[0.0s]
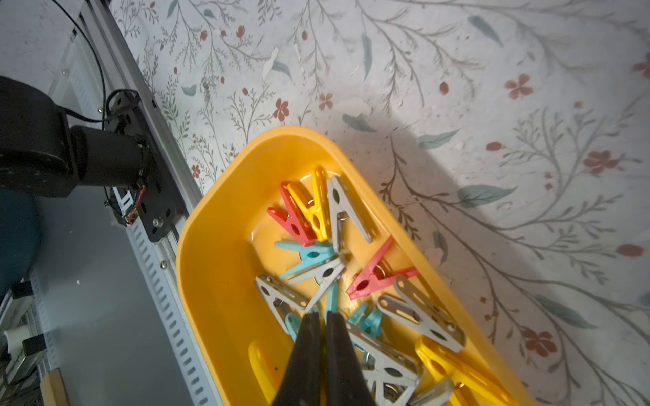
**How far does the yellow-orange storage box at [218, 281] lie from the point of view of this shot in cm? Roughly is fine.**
Looks like 20 cm.

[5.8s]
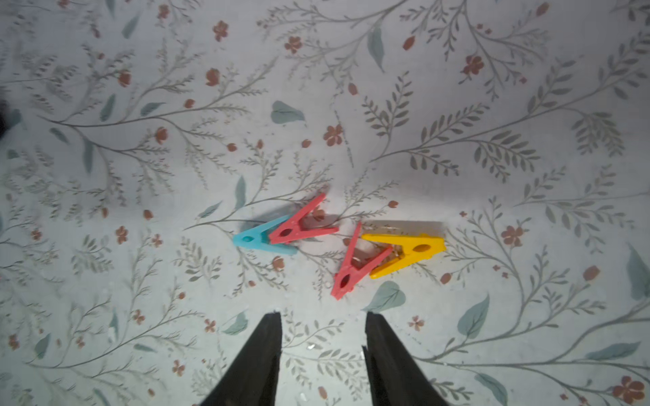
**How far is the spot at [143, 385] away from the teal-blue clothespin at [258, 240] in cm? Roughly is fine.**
The distance is about 19 cm.

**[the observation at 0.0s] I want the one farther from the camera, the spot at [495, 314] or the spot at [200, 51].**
Looks like the spot at [200, 51].

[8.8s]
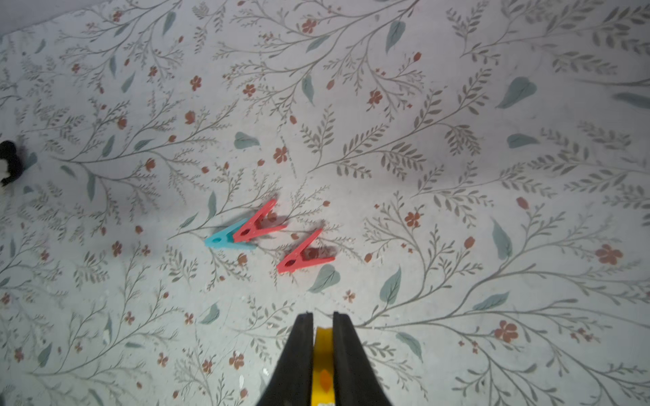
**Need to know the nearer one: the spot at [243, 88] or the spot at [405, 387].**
Pretty sure it's the spot at [405, 387].

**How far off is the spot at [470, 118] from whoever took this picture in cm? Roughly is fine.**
About 20 cm.

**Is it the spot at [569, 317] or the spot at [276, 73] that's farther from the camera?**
The spot at [276, 73] lies farther out.

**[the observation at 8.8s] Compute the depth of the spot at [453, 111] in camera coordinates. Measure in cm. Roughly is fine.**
Close to 20 cm.

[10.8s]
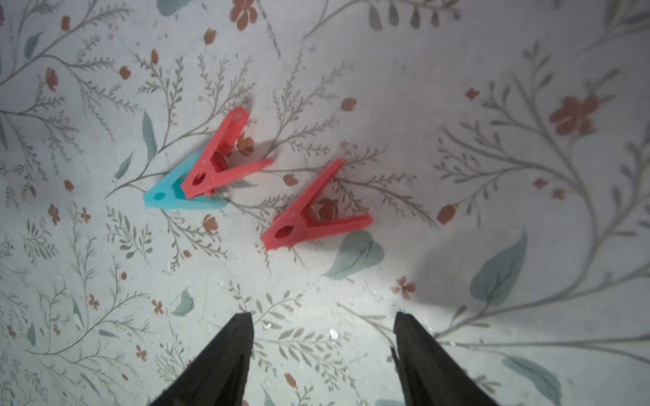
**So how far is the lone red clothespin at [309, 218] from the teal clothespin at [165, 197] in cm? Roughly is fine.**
It's about 9 cm.

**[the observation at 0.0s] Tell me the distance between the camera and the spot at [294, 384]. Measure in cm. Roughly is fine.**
Around 6 cm.

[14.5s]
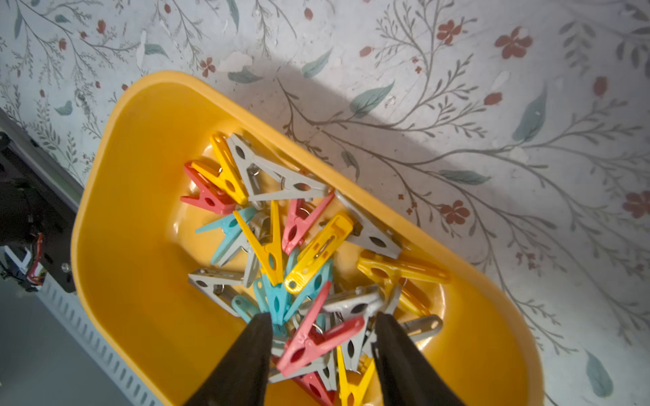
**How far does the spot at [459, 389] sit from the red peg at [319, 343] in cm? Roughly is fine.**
The distance is about 8 cm.

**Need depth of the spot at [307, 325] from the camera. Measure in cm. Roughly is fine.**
Around 14 cm.

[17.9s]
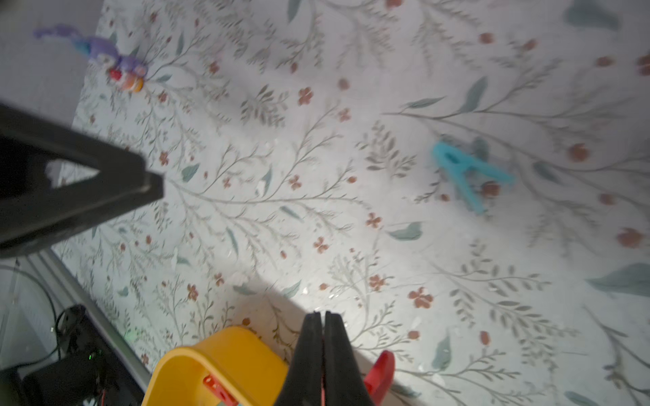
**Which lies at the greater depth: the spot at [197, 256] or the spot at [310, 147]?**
The more distant is the spot at [197, 256].

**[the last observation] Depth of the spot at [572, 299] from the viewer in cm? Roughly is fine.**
Roughly 15 cm.

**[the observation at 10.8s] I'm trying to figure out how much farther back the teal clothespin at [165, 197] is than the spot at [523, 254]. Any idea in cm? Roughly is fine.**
Around 4 cm, I think.

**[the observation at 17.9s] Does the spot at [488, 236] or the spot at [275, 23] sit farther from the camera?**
The spot at [275, 23], by depth.

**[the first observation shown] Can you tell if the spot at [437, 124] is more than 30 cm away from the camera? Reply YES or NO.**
NO

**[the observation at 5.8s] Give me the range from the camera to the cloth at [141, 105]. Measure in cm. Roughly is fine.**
23 cm from the camera.

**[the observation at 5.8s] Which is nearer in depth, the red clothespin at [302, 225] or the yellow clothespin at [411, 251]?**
The yellow clothespin, it seems.

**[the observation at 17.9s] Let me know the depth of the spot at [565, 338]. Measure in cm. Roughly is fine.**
It's roughly 15 cm from the lens.

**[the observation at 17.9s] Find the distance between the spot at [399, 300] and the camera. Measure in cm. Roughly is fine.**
Depth: 19 cm.

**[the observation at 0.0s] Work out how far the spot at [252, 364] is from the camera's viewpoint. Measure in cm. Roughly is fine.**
About 18 cm from the camera.

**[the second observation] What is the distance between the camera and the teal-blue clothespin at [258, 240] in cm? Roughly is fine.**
Looks like 19 cm.

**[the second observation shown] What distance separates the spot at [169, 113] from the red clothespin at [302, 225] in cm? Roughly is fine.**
17 cm

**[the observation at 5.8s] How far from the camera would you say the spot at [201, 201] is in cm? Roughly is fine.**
Maybe 21 cm.

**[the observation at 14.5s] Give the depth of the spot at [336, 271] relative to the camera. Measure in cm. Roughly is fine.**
Its depth is about 17 cm.

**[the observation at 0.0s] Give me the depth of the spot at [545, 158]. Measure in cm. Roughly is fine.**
14 cm from the camera.

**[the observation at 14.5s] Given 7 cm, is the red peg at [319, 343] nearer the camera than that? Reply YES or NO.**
NO

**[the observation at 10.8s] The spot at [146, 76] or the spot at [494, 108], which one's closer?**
The spot at [494, 108] is closest.

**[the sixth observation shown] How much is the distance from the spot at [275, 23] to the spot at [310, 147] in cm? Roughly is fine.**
About 13 cm.

